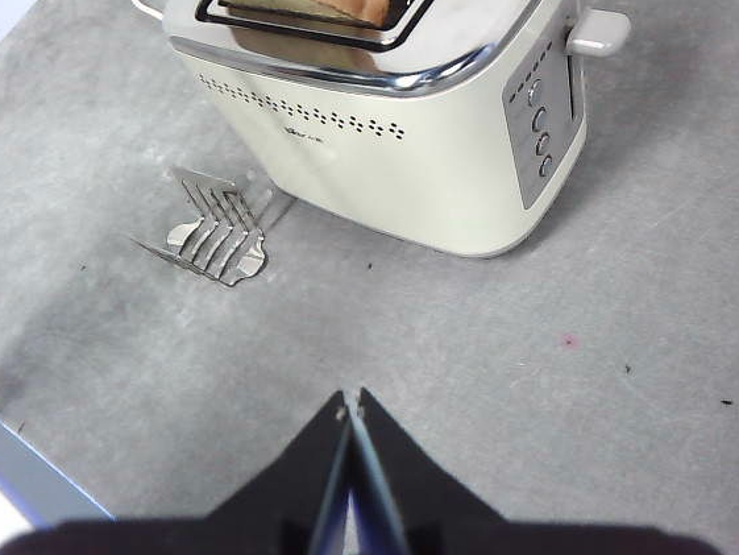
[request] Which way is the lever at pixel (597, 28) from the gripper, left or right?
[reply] right
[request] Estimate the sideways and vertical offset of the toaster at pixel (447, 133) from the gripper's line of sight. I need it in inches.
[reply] right 1.9, up 1.4
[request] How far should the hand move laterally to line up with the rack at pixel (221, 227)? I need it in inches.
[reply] left 4.7
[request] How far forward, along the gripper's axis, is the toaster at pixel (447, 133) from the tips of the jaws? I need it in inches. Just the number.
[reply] 8.4
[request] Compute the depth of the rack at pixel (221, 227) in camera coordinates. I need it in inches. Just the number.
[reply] 21.3
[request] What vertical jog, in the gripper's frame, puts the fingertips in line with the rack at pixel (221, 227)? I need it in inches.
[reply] down 2.8
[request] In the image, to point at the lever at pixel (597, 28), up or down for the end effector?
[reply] up
